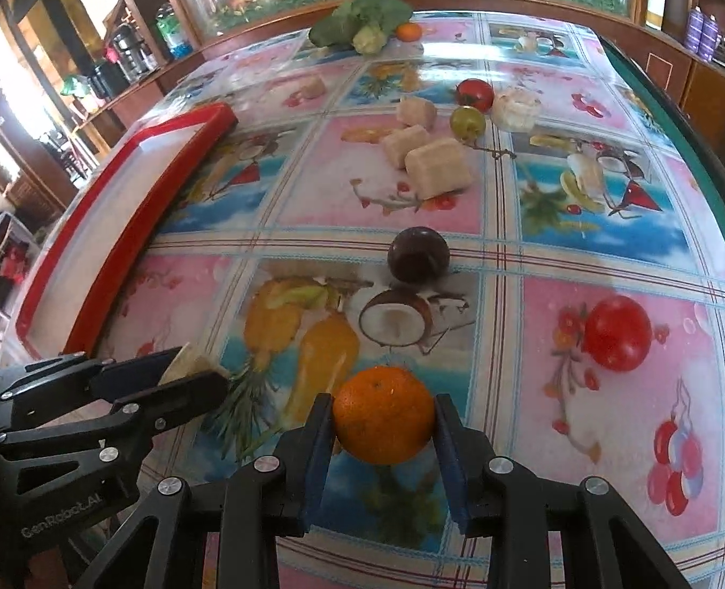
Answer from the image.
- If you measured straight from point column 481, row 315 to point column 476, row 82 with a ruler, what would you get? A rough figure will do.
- 19 centimeters
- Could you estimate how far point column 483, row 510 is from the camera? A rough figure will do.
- 6 centimeters
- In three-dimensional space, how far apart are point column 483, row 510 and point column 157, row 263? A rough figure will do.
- 25 centimeters
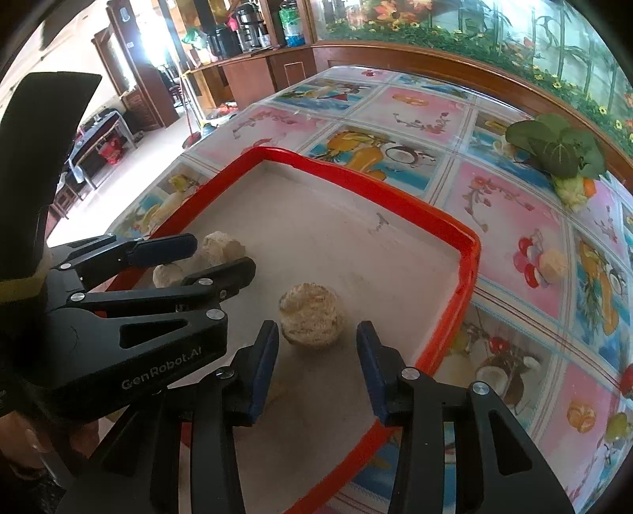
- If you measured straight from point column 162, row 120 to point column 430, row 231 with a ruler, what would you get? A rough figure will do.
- 383 centimeters
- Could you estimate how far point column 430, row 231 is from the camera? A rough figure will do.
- 14 centimeters
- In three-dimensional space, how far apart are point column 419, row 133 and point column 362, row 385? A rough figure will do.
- 25 centimeters
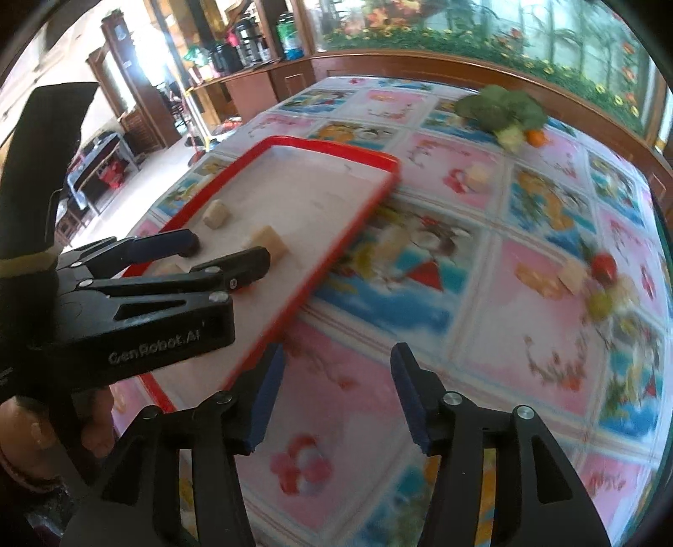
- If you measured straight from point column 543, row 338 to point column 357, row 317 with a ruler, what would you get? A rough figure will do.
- 15 centimeters
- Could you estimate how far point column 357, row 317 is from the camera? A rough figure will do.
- 18 centimeters
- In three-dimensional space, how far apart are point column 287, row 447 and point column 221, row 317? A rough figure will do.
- 11 centimeters
